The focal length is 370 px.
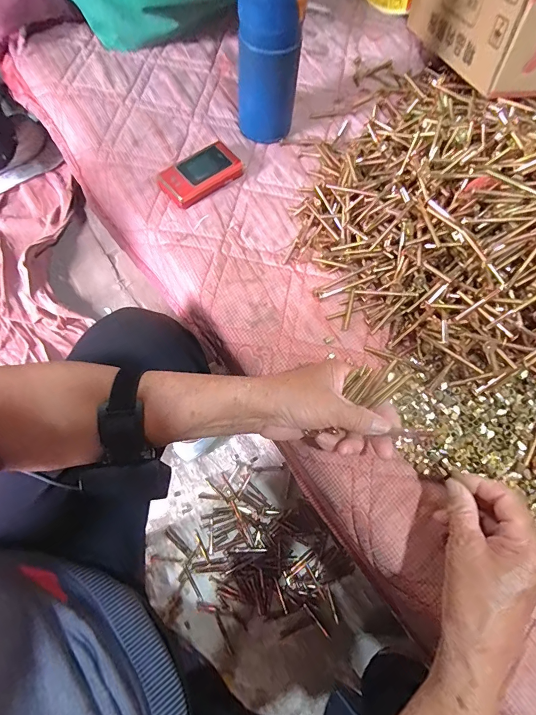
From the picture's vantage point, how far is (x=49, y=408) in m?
0.296

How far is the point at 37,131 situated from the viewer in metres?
1.016

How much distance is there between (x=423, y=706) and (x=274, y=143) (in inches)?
24.11

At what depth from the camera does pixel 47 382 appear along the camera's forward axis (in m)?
0.303

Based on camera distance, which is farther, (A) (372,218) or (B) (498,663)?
(A) (372,218)

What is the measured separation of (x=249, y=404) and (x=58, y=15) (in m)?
0.678

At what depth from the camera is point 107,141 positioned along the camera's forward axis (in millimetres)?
501

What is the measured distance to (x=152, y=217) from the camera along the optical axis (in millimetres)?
466

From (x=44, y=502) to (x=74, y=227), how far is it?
0.854 m

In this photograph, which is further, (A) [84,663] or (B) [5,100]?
(B) [5,100]

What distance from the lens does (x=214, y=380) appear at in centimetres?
32.4

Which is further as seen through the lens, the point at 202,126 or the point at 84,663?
the point at 202,126

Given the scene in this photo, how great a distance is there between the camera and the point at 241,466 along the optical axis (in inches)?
32.53

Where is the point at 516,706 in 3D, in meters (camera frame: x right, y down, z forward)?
(0.199, 0.280, 0.299)

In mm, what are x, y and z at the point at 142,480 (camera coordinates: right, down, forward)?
(-108, 106, 322)

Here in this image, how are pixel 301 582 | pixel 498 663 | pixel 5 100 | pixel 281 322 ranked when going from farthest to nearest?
pixel 5 100 → pixel 301 582 → pixel 281 322 → pixel 498 663

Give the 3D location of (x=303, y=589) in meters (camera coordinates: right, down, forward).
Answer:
(0.071, 0.461, 0.741)

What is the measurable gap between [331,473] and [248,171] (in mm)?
398

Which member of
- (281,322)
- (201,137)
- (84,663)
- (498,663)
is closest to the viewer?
(498,663)

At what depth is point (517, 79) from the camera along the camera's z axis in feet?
1.551

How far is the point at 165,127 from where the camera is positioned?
0.523 metres

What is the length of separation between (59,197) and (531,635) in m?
1.205

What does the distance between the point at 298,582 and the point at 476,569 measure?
564 mm
